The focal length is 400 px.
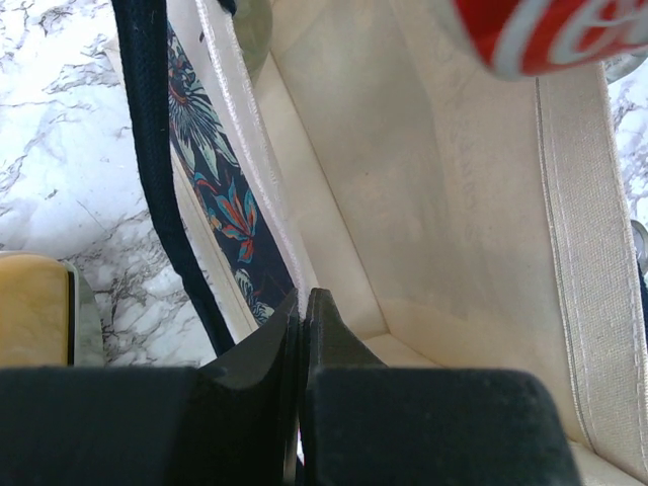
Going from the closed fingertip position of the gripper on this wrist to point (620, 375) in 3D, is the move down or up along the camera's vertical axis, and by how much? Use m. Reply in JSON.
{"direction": "down", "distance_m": 0.038}

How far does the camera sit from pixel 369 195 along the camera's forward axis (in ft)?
1.058

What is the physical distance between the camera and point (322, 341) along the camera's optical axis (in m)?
0.092

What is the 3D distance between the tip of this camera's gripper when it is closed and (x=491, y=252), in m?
0.115

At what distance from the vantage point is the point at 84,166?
309mm

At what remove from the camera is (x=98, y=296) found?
312 mm

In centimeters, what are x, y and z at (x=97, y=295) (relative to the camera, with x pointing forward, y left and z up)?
(31.2, 18.2, -3.7)

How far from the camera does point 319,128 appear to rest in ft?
1.126

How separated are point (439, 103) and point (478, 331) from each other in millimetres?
141

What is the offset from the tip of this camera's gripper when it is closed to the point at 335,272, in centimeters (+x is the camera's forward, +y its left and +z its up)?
(22.5, -1.5, -0.5)

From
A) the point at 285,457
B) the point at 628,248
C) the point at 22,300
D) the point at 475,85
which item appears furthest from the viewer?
the point at 475,85

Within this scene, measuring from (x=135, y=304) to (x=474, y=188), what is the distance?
270 millimetres

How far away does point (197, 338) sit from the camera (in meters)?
0.336

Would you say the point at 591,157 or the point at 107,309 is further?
the point at 107,309

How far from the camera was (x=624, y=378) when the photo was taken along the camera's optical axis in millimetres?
173

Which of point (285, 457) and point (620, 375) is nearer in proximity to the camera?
point (285, 457)

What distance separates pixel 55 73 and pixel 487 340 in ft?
1.211

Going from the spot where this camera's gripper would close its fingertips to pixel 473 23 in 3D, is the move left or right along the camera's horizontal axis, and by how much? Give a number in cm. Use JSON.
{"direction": "right", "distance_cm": 3.4}

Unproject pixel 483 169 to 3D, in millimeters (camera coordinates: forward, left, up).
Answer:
(199, -78, 40)

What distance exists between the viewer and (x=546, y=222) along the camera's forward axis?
6.68 inches

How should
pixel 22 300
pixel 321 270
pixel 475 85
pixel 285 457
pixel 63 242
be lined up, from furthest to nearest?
pixel 321 270 → pixel 63 242 → pixel 475 85 → pixel 22 300 → pixel 285 457

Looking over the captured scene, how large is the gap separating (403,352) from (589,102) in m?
0.250

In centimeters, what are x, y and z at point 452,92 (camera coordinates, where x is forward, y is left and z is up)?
(20.3, -6.4, 8.0)

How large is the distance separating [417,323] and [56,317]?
25.0cm

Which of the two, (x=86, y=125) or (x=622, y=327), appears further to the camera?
(x=86, y=125)

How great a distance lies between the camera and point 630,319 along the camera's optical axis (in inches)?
6.27

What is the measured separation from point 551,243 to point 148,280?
289 millimetres
